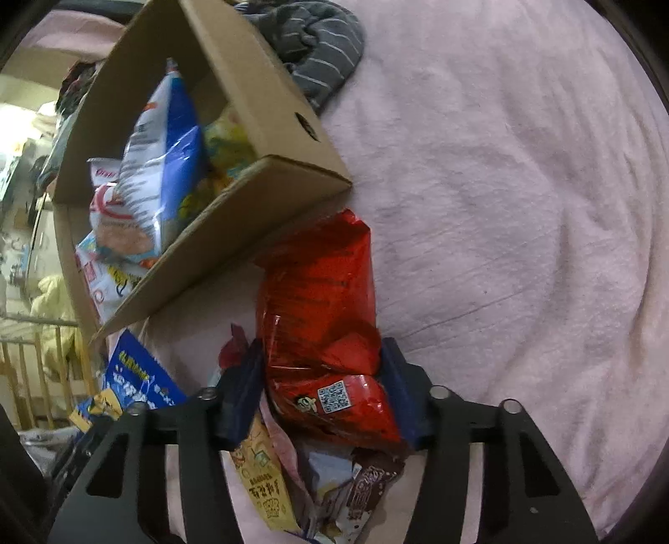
Q1. Does sliding the red bag at 317,303 across to the grey striped garment at 317,63 bring it closer to the camera or take it farther from the camera?
A1. farther

Q2. Is the red bag at 317,303 slimmer than 10 cm? (Y/N)
A2. Y

Q3. To be placed on the grey striped garment at 317,63, does the red bag at 317,303 have to go down or up in the frame?
A3. up

